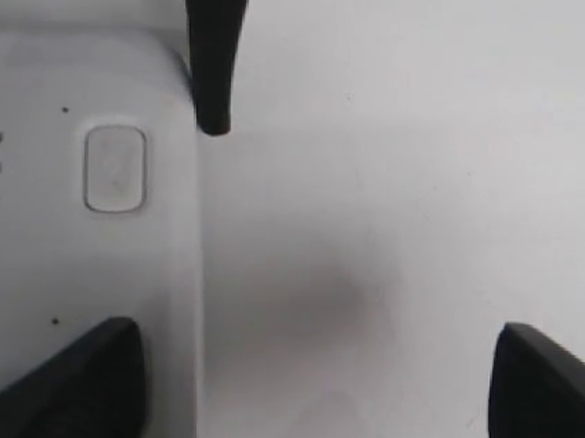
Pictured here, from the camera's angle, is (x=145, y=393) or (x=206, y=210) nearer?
(x=145, y=393)

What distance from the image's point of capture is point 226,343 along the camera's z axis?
0.472ft

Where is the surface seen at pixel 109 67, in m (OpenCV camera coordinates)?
(-0.036, -0.030, 0.137)

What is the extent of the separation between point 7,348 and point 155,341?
25 mm

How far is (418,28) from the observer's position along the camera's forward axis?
0.517ft

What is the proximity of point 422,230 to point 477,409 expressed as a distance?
0.134 ft

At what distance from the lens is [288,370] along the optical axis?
0.145 metres

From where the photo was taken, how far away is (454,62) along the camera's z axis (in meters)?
0.157

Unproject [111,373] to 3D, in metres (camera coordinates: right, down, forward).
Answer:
(-0.028, 0.024, 0.105)

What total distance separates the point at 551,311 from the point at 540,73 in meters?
0.055

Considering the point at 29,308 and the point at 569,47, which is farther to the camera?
the point at 569,47

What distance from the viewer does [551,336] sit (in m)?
0.153

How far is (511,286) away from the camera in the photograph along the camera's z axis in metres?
0.154

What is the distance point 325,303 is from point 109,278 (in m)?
0.047

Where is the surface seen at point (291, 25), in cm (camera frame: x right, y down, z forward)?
(0.0, -4.4, 15.5)

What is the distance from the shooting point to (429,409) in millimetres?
148

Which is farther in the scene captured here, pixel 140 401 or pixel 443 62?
pixel 443 62

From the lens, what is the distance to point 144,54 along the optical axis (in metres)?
0.139

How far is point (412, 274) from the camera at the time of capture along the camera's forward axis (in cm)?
15.1

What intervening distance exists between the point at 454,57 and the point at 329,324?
6.8cm

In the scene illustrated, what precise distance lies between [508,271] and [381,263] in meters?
0.030
